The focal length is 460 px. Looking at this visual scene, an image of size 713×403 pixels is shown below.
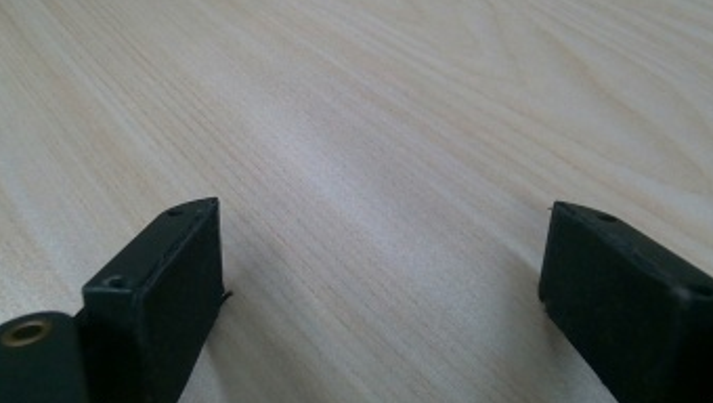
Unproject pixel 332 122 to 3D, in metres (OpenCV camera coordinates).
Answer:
(-0.007, -0.022, 0.128)

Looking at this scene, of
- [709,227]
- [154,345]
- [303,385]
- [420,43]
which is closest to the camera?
[154,345]

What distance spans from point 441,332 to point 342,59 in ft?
0.280

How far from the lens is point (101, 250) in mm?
106

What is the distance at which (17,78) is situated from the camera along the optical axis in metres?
0.132

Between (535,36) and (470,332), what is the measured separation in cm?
10.0

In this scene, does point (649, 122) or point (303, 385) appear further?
point (649, 122)

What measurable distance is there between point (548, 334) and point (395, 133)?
63 millimetres

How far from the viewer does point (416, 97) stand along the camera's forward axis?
13.4 cm

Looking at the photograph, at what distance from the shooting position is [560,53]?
145mm

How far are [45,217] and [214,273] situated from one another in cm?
5.8

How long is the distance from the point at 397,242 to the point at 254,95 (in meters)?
0.060

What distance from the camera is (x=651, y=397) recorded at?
0.064 m

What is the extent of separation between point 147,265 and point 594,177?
0.363ft

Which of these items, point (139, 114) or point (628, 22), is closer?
point (139, 114)

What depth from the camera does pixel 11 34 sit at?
140mm

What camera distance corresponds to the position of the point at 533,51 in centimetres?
14.5

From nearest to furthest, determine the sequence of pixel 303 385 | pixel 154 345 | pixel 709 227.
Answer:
pixel 154 345, pixel 303 385, pixel 709 227

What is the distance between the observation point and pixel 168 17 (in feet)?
0.481

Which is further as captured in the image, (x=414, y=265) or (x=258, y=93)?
(x=258, y=93)

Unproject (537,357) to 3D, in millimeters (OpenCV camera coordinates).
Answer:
(39, 33, 100)

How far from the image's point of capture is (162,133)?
0.124 m

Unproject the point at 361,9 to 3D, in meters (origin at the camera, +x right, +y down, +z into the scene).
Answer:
(0.002, -0.064, 0.152)
